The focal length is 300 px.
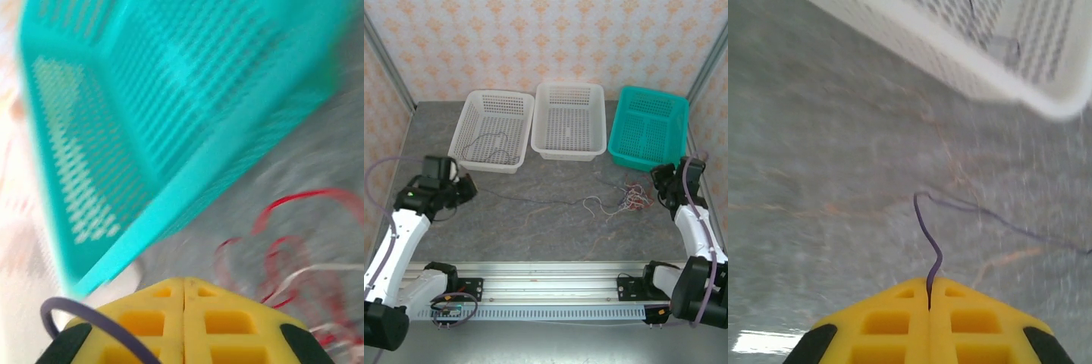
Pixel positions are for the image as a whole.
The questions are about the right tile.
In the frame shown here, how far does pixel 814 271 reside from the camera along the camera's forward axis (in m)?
0.241

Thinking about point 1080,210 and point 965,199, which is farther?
point 1080,210

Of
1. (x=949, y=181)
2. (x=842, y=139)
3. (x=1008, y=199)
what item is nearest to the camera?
(x=842, y=139)

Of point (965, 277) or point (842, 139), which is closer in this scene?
point (842, 139)

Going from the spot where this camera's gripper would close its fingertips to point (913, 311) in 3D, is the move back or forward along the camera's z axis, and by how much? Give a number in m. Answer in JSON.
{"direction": "back", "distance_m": 0.023}

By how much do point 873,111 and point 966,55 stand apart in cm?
11.0

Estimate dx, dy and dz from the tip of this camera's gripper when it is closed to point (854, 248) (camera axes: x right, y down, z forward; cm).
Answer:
(-5.2, 2.1, 16.1)

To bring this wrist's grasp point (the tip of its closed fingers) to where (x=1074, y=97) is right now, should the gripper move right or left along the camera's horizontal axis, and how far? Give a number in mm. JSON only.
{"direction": "right", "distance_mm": 115}

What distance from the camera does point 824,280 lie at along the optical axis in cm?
24.4

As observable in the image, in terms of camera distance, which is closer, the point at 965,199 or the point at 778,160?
the point at 778,160

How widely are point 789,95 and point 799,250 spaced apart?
0.122 m

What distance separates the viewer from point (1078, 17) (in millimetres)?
241

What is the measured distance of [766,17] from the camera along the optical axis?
234mm

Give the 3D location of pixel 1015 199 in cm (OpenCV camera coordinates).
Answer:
(11.7, 1.9, 32.2)

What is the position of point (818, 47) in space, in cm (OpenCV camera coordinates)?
(-7.5, -11.0, 24.7)

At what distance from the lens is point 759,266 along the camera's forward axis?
0.227 m

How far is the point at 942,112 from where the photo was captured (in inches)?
11.41

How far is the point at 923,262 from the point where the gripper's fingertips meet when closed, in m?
0.189

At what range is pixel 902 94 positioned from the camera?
27.5 cm

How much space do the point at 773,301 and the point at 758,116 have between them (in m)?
0.141

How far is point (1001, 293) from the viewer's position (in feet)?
1.021

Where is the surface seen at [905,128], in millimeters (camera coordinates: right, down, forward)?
(-3, -49, 275)

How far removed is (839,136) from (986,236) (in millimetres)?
175

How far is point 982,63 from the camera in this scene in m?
0.181

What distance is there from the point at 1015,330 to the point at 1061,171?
33.3cm

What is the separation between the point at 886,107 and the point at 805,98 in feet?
0.221

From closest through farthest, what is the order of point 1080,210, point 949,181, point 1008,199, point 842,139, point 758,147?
1. point 758,147
2. point 842,139
3. point 949,181
4. point 1008,199
5. point 1080,210
